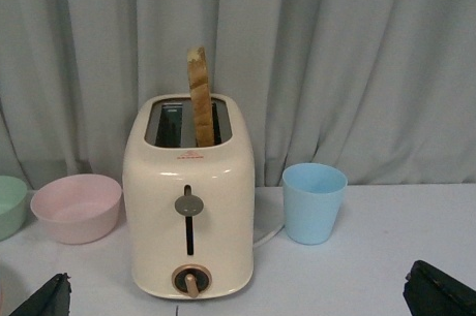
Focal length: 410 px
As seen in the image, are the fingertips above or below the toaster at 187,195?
The fingertips appear below the toaster at 187,195 in the image.
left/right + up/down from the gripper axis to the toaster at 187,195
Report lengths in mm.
Move the gripper 9 mm to the left and 115 mm down.
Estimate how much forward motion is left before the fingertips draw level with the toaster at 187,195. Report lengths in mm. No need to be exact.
The toaster at 187,195 is 223 mm ahead.
